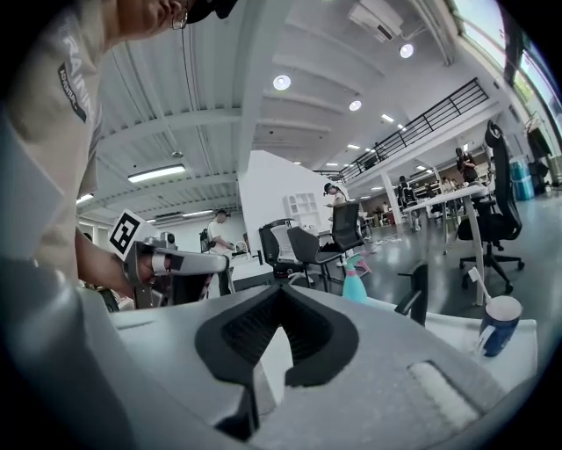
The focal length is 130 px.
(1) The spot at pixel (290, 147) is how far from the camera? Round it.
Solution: 714 cm
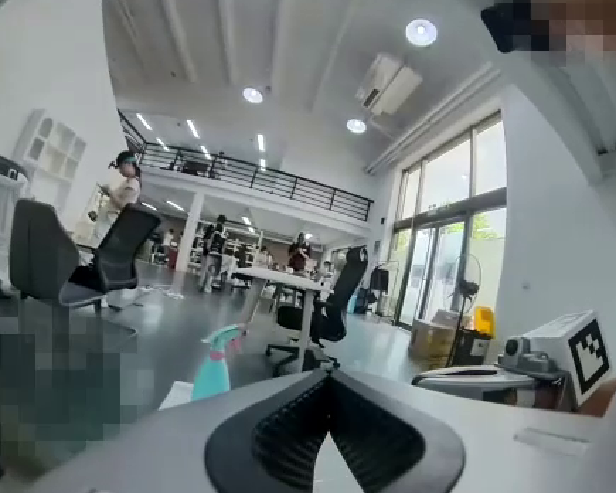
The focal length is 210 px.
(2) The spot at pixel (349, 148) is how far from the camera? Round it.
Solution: 667 cm
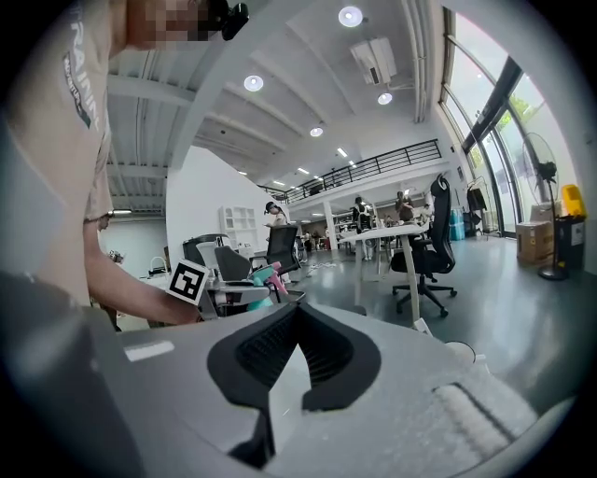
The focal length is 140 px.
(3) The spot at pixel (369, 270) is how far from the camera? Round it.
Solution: 237 cm
